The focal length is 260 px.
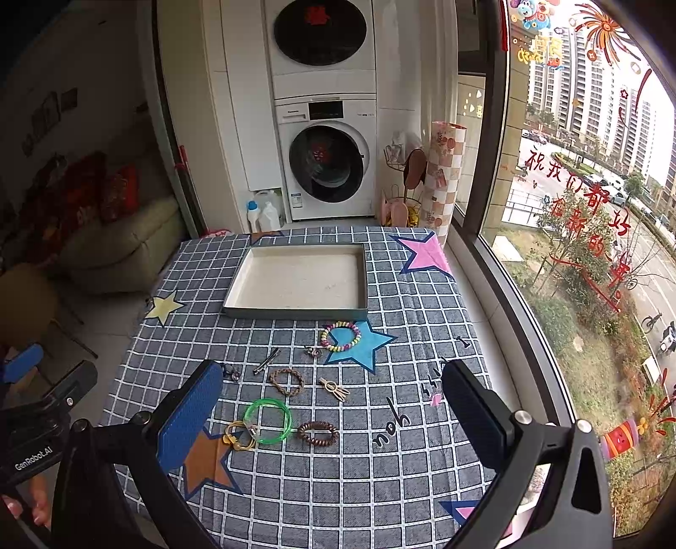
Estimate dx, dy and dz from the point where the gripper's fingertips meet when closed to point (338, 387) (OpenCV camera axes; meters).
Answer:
(0.011, 0.125, 0.273)

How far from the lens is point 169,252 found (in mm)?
1371

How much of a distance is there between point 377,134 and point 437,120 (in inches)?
15.26

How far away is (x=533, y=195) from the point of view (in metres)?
0.83

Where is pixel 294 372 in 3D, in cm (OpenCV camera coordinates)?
(-6.2, 14.3, 42.2)

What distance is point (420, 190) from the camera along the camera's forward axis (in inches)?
60.21

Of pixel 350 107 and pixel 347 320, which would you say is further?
pixel 350 107

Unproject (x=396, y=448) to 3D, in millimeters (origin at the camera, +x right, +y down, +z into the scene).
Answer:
(98, 237, 323)

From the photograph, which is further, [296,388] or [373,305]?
[373,305]

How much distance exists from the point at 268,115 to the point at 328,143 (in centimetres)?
41.3

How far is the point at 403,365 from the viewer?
1.391 feet

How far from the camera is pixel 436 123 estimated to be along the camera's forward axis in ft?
3.08

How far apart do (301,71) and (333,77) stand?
185 mm

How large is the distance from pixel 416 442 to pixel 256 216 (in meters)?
1.57

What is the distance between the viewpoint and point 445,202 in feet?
3.80

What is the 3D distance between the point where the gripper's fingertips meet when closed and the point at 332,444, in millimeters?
284

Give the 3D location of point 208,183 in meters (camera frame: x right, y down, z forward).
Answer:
(-0.674, -0.575, 1.238)

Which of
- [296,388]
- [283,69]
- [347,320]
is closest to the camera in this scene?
[296,388]

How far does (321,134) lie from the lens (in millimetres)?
1300

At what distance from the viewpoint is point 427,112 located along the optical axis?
1184mm

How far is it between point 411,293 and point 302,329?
0.24m

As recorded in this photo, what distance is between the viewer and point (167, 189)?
4.387 ft

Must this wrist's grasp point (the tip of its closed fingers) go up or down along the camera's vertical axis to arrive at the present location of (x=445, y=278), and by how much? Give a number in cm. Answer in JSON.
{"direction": "up", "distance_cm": 6.0}

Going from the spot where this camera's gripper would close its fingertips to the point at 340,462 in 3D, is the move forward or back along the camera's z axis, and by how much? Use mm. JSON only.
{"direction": "forward", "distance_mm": 186}

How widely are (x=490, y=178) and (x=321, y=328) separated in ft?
3.88

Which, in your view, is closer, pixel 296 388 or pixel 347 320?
pixel 296 388

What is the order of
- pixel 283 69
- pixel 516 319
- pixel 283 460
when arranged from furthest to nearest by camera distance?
pixel 283 69 > pixel 516 319 > pixel 283 460
